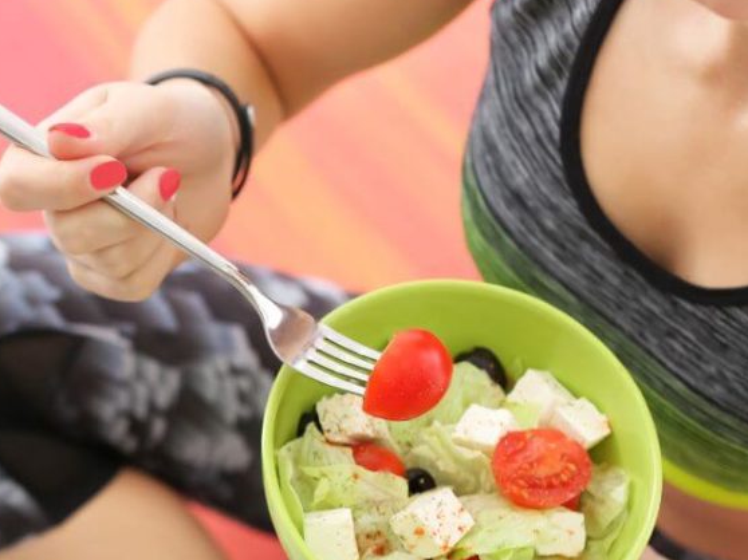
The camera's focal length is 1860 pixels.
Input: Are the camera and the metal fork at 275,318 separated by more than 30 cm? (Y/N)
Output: Y
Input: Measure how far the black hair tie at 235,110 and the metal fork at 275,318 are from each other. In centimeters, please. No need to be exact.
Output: 13 cm
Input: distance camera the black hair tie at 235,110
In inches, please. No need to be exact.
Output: 31 in
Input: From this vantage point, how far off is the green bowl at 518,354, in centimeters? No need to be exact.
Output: 72 cm
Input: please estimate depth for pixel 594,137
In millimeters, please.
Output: 750 mm
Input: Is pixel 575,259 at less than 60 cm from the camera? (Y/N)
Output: N
